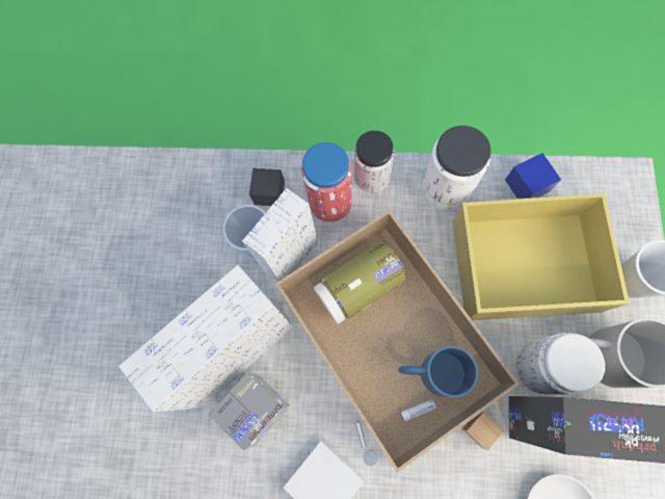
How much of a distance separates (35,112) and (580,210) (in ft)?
5.36

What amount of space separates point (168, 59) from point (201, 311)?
4.374 feet

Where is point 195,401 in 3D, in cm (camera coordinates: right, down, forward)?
(-18.6, 20.7, 67.8)

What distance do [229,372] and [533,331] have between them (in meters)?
0.46

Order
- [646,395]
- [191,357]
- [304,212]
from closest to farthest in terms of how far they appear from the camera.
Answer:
1. [191,357]
2. [304,212]
3. [646,395]

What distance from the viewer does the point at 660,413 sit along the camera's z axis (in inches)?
20.98

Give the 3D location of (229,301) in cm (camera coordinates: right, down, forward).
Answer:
(-12.1, 6.2, 58.5)

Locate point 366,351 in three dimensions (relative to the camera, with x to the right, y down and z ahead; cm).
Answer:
(5.1, 15.5, 75.6)

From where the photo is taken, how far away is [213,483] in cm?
71.6

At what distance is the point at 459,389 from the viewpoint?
721mm

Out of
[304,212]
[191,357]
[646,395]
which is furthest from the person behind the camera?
[646,395]

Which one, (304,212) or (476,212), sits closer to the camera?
(304,212)

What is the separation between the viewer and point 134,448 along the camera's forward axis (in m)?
0.73

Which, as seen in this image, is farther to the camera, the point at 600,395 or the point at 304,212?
the point at 600,395

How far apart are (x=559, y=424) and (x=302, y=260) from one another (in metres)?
0.42

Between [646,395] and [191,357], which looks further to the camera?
[646,395]

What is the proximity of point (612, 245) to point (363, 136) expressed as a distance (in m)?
0.39

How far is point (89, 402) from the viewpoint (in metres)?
0.76

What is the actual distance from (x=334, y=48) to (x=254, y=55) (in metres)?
0.26

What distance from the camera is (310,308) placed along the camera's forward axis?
77.8 centimetres

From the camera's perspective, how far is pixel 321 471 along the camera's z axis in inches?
27.41

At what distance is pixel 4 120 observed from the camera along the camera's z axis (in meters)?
1.61

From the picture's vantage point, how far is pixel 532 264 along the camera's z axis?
782 millimetres
